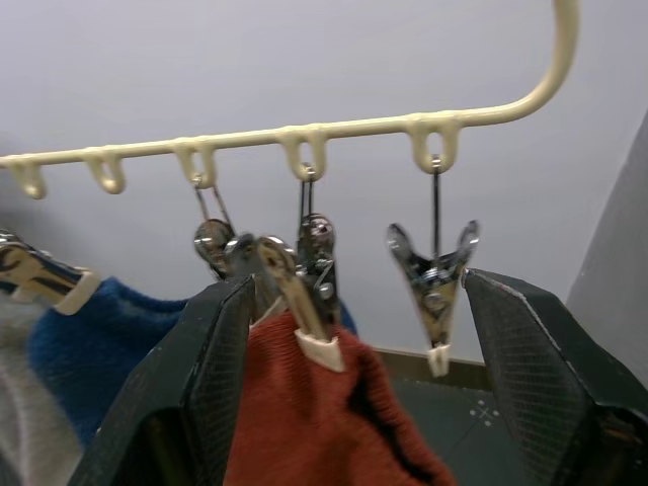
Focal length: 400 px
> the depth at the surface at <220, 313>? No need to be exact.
Roughly 8 cm.
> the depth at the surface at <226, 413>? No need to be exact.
Roughly 8 cm.
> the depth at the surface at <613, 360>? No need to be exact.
Roughly 7 cm.
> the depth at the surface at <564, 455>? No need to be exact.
Roughly 6 cm.
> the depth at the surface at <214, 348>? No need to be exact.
Roughly 7 cm.
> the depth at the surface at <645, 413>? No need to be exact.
Roughly 6 cm.
